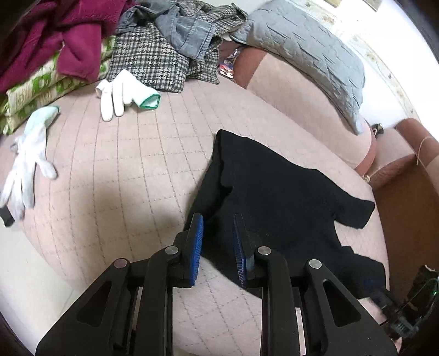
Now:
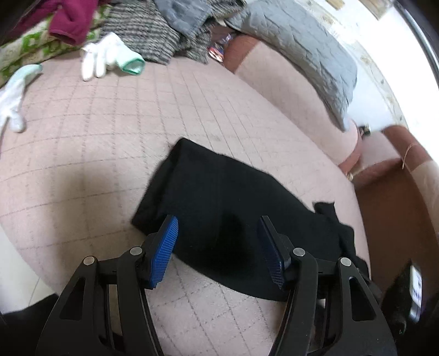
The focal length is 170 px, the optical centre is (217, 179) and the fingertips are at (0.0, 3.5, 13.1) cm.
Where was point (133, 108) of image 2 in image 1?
[157, 146]
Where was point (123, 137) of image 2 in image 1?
[153, 179]
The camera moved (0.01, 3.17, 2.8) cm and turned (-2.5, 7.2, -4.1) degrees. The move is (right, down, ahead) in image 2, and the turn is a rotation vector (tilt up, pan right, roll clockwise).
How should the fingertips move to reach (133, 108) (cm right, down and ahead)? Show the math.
In image 1: (157, 146)
Lens distortion: too large to triangulate
Depth by eye ≈ 19.6 cm
Right of the camera ≈ -11.5 cm
Down from the camera ≈ -9.7 cm
Offset = (right, down, depth) - fingertips = (-11.5, -9.7, 19.6) - (0.0, 3.5, 13.1) = (-11.5, -13.2, 6.5) cm
Would closing now pinch that exact spot? no
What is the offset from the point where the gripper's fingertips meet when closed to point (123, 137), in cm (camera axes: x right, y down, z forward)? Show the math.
In image 1: (153, 179)
Lens distortion: too large to triangulate
Depth by eye ≈ 16.6 cm
Right of the camera ≈ -10.6 cm
Down from the camera ≈ -4.7 cm
Offset = (right, down, depth) - fingertips = (-10.6, -4.7, 16.6) - (0.0, 3.5, 13.1) = (-10.6, -8.2, 3.5) cm
Would closing now pinch that exact spot? no
